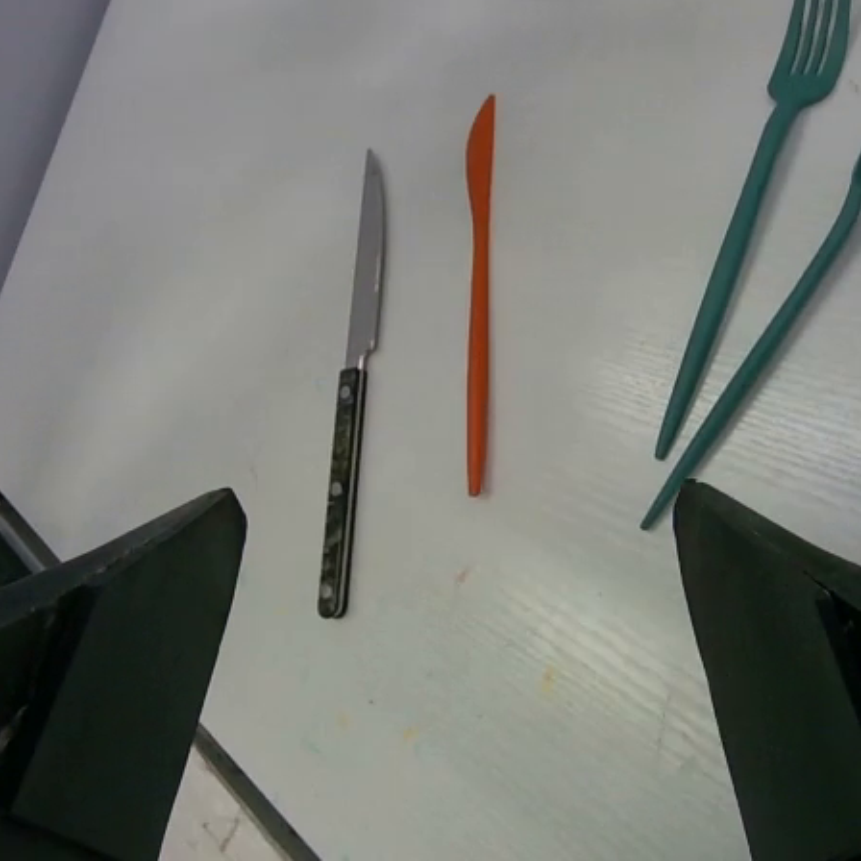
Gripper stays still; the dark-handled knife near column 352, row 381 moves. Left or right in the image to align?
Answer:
Right
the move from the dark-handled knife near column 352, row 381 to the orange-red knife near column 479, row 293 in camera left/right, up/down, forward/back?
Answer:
0.060 meters to the right, 0.037 meters up, 0.029 meters back
